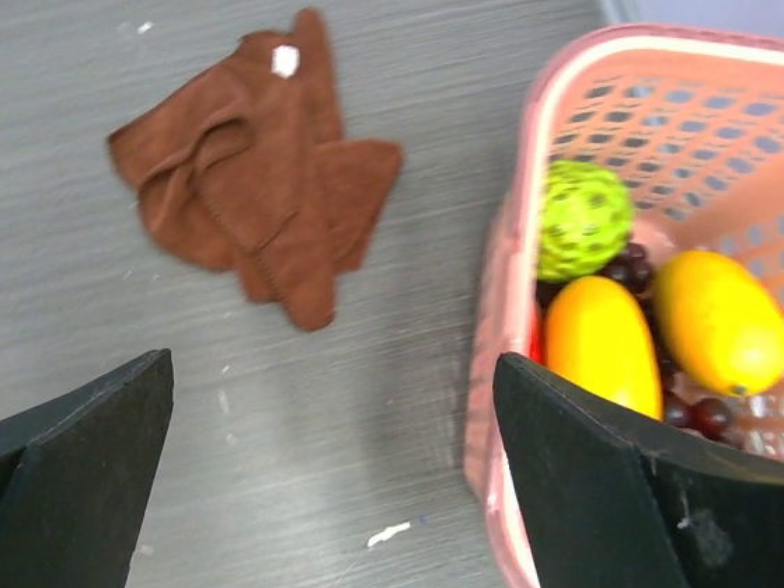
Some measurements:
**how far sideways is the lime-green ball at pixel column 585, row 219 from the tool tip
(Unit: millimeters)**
147 mm right

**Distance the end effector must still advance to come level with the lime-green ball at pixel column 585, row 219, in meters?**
0.160 m

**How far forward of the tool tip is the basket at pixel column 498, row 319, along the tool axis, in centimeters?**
8.7 cm

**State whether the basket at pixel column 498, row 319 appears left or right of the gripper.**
right

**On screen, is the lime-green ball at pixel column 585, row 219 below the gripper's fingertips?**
no

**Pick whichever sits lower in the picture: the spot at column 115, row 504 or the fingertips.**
the spot at column 115, row 504

